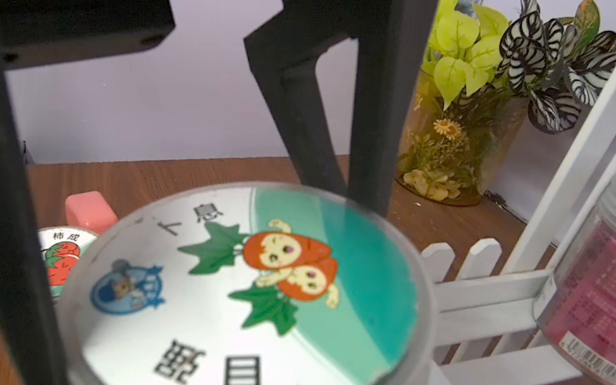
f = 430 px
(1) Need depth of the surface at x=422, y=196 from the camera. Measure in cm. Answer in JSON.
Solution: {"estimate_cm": 74.0}
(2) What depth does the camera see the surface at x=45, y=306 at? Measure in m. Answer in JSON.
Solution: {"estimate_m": 0.068}
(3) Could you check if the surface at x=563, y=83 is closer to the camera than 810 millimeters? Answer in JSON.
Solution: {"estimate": true}
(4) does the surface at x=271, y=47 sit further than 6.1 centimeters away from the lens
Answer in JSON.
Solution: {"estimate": true}
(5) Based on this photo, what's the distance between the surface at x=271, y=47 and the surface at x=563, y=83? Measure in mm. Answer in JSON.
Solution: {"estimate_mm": 519}
